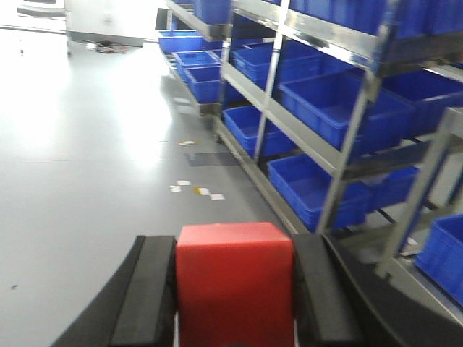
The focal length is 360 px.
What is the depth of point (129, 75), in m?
3.582
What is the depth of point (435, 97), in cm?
138.8
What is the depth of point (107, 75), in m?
3.477
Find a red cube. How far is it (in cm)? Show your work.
Location: (235, 267)
Endpoints: (177, 286), (290, 284)
Span in pixels = sqrt((290 - 177)^2 + (286 - 284)^2) = 113 px
Physical span ≈ 3.3 cm
Distance from the camera = focal length * physical span / span in pixels = 360 * 3.3 / 113 = 10.5 cm
